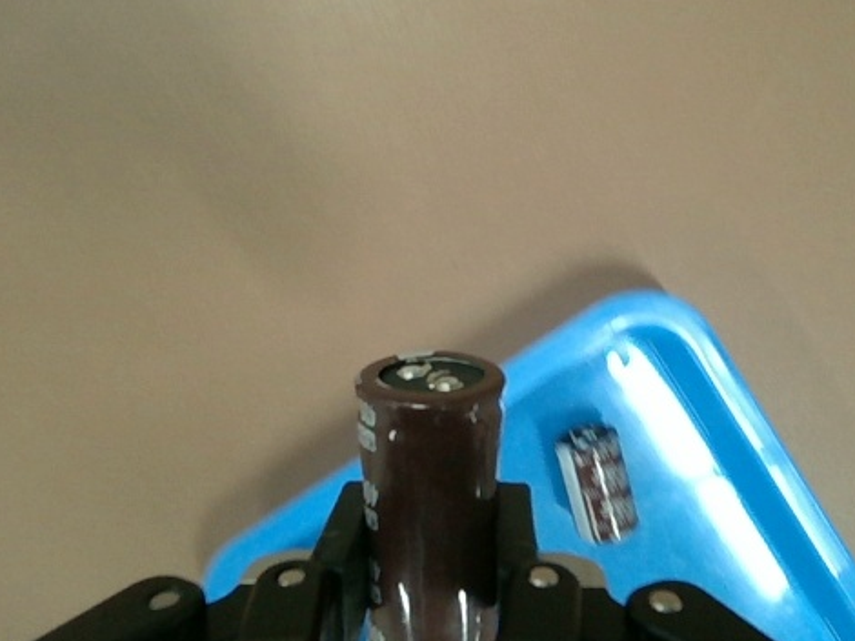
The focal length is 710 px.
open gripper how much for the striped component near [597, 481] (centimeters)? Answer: Probably around 2.9 cm.
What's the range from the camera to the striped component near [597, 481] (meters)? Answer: Roughly 0.313 m.
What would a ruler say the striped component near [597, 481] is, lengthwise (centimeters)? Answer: I make the striped component near [597, 481] about 5.5 cm.
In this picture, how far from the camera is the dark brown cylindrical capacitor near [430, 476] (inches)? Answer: That's 5.1 in.
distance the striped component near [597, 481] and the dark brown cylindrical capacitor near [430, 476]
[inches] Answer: Best guess: 7.9 in.
